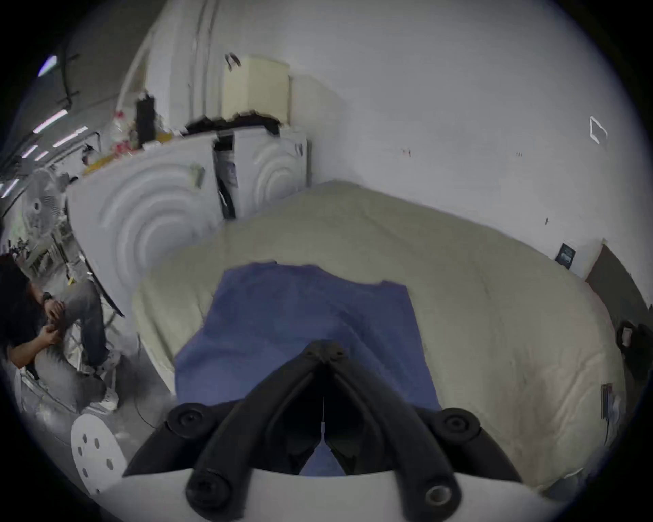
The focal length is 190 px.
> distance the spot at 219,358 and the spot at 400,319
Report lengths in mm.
322 mm
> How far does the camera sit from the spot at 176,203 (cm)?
50.4 cm
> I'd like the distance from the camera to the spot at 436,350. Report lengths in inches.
11.1 in
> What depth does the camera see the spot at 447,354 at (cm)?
27.5 cm
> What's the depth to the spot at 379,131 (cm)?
92.2 cm
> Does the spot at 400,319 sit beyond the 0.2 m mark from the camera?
Yes
